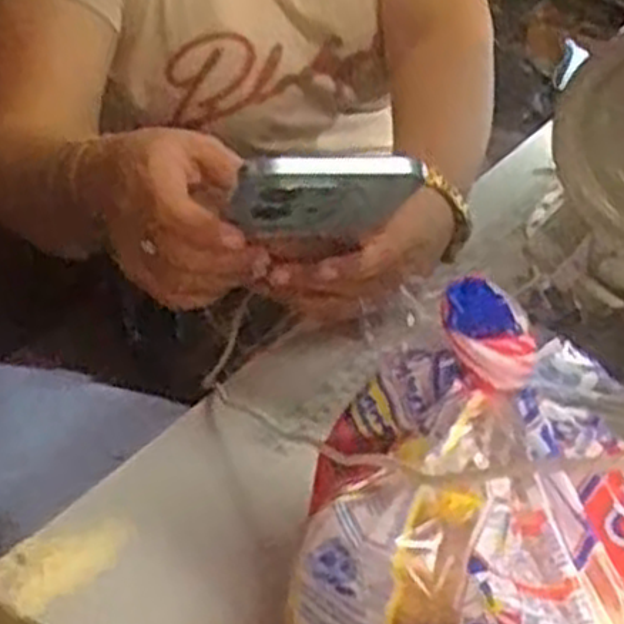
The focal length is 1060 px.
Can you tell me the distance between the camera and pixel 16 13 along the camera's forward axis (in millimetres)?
709

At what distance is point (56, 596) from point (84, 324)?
64.6cm

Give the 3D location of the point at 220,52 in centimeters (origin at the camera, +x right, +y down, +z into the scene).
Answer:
(-6.7, -19.1, 76.3)

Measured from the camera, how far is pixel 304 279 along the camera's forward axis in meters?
0.55

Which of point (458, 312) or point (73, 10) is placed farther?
point (73, 10)

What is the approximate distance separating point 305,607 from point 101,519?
5.20 inches

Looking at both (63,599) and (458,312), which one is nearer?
(458,312)

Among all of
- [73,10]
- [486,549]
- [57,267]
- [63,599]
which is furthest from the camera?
[57,267]

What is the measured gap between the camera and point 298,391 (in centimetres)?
55.4

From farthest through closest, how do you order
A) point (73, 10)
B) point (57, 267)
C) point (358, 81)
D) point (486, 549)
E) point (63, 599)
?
1. point (57, 267)
2. point (358, 81)
3. point (73, 10)
4. point (63, 599)
5. point (486, 549)

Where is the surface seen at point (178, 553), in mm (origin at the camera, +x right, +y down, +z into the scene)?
(-55, 99, 445)

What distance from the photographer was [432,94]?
803 mm

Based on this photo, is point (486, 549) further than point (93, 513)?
No

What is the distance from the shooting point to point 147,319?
1059 mm

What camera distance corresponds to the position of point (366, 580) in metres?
0.35

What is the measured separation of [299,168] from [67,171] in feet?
0.77

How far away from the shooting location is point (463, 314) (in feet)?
1.15

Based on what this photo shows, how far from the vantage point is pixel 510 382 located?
0.36 m

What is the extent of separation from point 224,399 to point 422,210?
168mm

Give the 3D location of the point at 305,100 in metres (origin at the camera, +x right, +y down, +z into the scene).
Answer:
(-0.005, -0.163, 0.808)

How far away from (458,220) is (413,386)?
0.31m

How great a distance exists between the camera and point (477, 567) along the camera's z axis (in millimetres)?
327

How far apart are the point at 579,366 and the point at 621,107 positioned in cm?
10.4
